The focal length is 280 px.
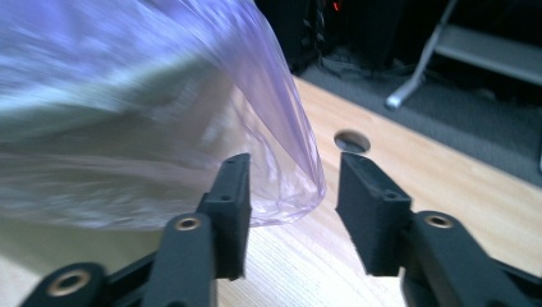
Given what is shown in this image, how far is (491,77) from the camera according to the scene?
166.7 cm

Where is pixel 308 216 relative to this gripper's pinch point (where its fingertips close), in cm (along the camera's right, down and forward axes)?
(3.1, 5.7, 17.6)

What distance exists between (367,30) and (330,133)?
5.200 ft

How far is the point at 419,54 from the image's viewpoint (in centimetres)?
171.3

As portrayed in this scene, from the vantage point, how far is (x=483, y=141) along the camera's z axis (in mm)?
1419

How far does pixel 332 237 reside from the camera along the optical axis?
27.3cm

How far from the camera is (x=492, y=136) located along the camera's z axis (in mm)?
1451

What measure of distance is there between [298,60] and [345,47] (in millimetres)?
611

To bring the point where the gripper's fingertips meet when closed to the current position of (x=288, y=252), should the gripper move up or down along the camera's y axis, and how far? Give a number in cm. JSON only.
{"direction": "down", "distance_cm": 8.3}

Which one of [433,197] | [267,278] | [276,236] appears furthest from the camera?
[433,197]

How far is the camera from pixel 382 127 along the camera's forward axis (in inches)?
16.03

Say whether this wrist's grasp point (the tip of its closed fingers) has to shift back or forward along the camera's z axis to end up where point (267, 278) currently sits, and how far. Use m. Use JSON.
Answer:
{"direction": "forward", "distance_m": 0.128}

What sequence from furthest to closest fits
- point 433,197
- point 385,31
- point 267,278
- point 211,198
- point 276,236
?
point 385,31 → point 433,197 → point 276,236 → point 267,278 → point 211,198

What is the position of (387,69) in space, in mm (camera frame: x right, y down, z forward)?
(766, -549, 1792)

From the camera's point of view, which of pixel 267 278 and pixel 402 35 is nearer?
pixel 267 278

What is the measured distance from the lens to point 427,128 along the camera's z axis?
146.8 cm

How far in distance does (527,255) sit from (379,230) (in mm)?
315

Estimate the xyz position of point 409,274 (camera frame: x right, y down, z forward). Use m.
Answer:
(0.035, 0.030, 0.068)

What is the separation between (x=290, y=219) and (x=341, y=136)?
16.4 centimetres

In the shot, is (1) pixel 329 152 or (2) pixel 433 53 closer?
(1) pixel 329 152

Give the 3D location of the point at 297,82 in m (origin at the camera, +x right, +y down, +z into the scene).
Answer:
(0.047, -0.124, 0.480)

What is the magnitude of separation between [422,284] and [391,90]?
1.865 meters

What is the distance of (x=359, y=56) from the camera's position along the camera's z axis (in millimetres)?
1994

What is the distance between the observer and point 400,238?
7.1cm

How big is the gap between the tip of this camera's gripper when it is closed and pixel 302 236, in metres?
0.177

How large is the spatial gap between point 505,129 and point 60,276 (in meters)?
1.967
